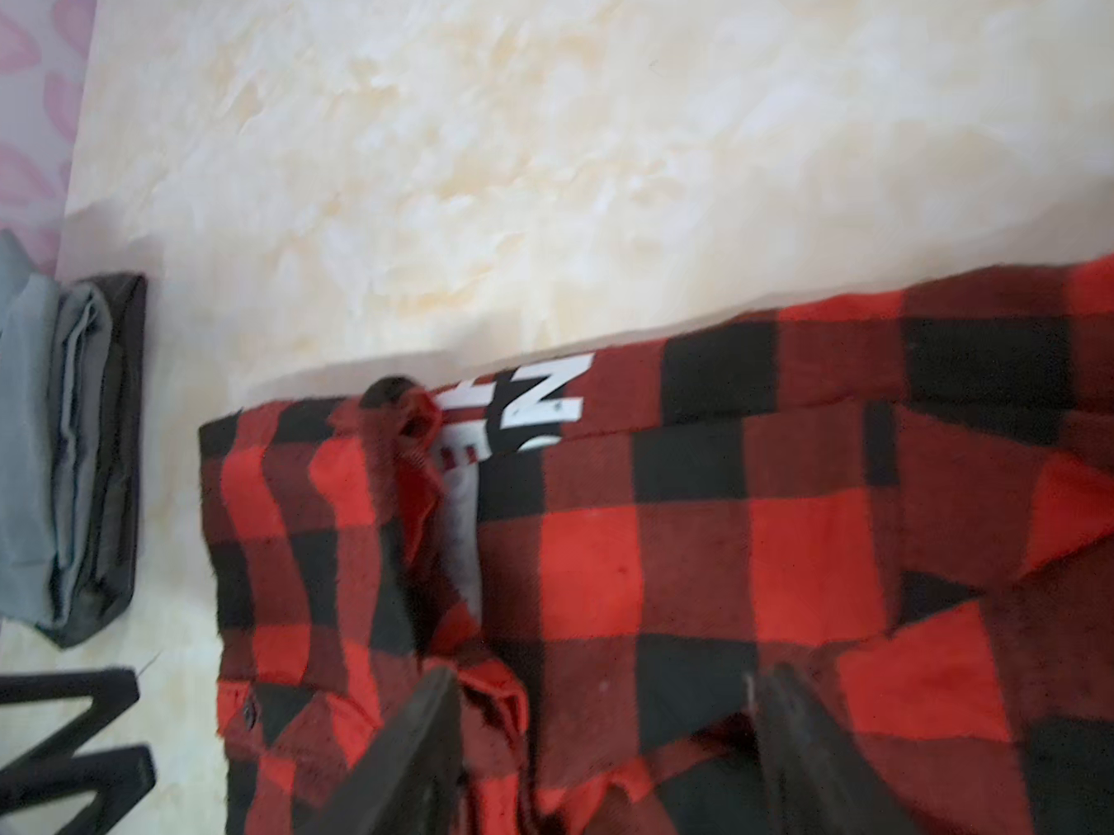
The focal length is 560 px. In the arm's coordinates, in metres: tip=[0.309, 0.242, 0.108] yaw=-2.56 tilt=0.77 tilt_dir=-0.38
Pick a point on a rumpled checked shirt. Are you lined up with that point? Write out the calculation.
Rumpled checked shirt: pixel (760, 526)
Where the gripper would land if lowered vertically: (729, 598)
Offset right in the picture ≈ 0.009 m
Offset up in the picture ≈ 0.019 m
Picture right, in the arm's axes = (cos(yaw), sin(yaw)) = (cos(-2.56), sin(-2.56)) = (-0.836, -0.549)
Picture up, in the arm's axes = (-sin(yaw), cos(yaw)) = (0.549, -0.836)
Move = offset right × picture right + offset up × picture up = 0.009 × (-0.836, -0.549) + 0.019 × (0.549, -0.836) = (0.003, -0.021) m
New position = tip + move = (0.309, 0.242) + (0.003, -0.021) = (0.312, 0.221) m
Length of the move = √(0.003² + (-0.021)²) = 0.021 m
Lined up (within 0.02 m)? 0.021 ≥ 0.02, so no
